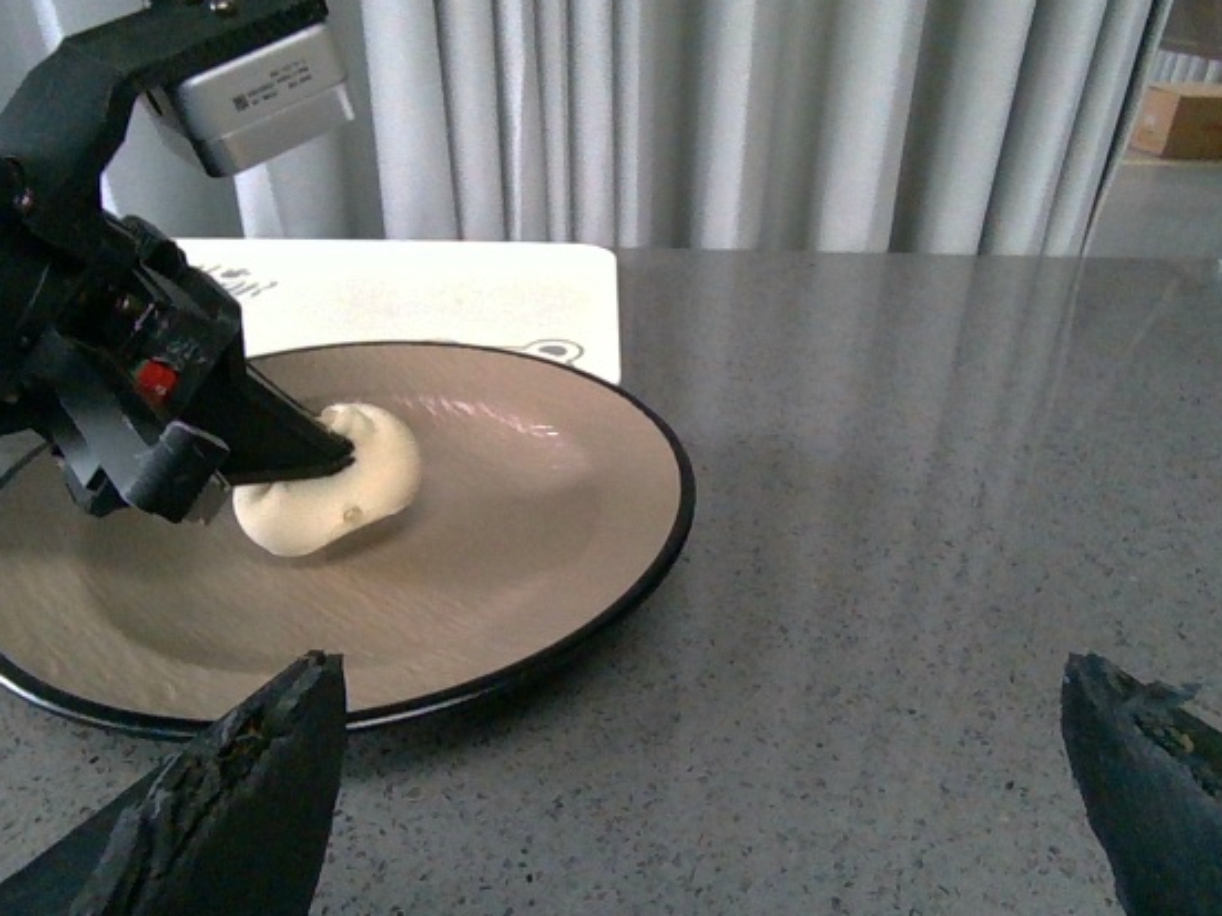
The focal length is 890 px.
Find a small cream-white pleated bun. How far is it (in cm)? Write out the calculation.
Location: (291, 520)
Edge pixels: (238, 522), (410, 436)
Apparent size = √((410 − 238)² + (522 − 436)²) = 192 px
Actual size ≈ 6.2 cm
Depth = focal length × actual size / apparent size = 890 × 6.2 / 192 = 28.7 cm
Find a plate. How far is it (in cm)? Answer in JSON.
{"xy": [129, 619], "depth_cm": 25.1}
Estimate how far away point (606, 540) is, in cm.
28.1
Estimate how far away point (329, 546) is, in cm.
30.4
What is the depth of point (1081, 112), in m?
0.65
